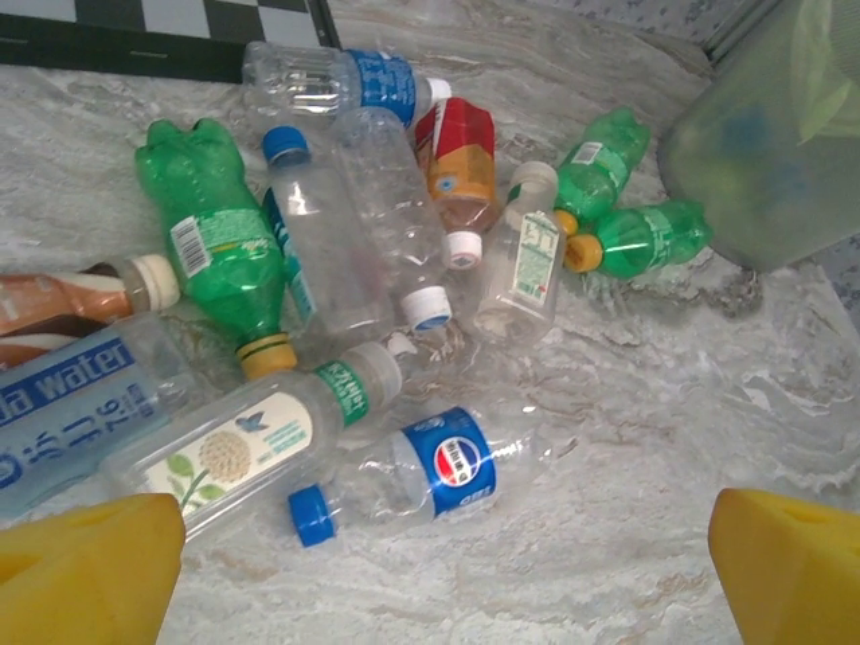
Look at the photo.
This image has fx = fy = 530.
<question>Let me check the distance from the green bottle at 222,247 to the blue-capped bottle at 464,456. [centimetres]</question>
<answer>Straight line: 17.7 cm.</answer>
<question>Could a parallel gripper set to 2.9 cm close around the blue-capped bottle at 464,456? True or false?</question>
<answer>False</answer>
<question>Checking: how far is the green bottle at 222,247 from my camera right now? [centimetres]</question>
<answer>Depth: 29.0 cm.</answer>
<question>How long is the blue-capped bottle at 464,456 in reality? [centimetres]</question>
<answer>around 14.6 cm</answer>
